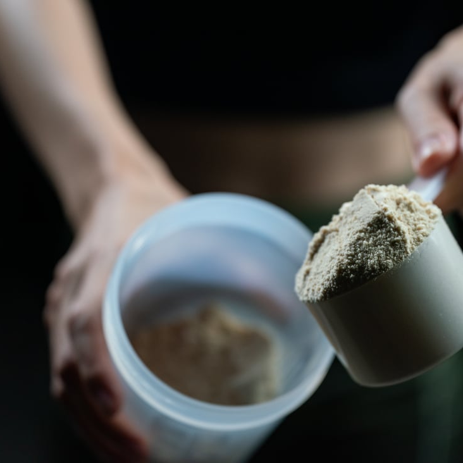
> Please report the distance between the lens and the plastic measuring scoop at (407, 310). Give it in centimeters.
about 35.0 cm
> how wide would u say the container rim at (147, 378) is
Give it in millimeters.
about 92 mm
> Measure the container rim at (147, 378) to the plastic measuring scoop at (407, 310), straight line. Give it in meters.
about 0.108 m
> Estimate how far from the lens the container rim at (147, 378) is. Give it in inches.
about 15.4 in
